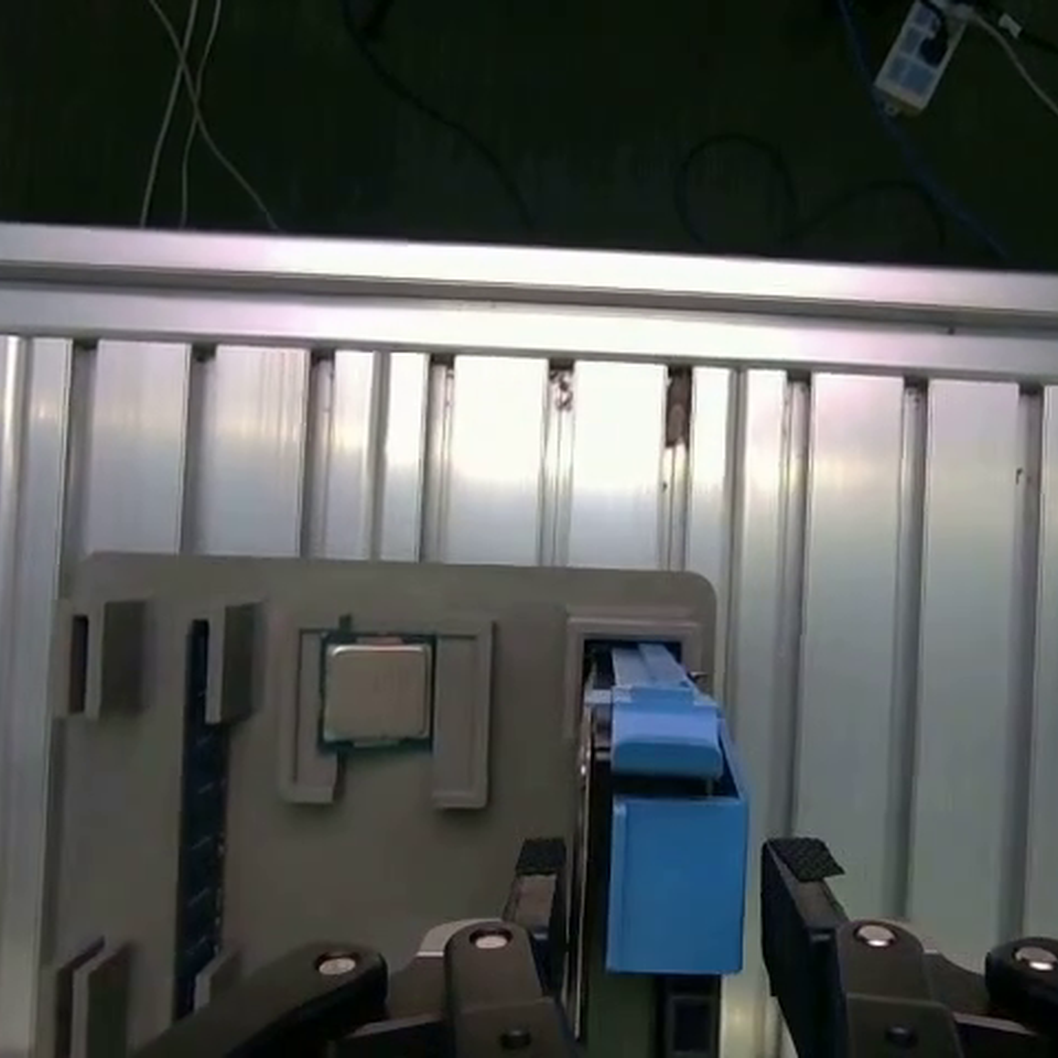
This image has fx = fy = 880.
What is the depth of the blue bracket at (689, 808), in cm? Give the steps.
True size ≈ 2.0 cm
Edges: (612, 808), (745, 809)
Size in pixels = sqrt((745 - 612)^2 + (809 - 808)^2) = 133 px
Depth = focal length * true size / size in pixels = 880 * 2.0 / 133 = 13.2 cm
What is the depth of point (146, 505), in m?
0.29
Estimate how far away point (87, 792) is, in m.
0.28
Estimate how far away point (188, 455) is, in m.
0.29
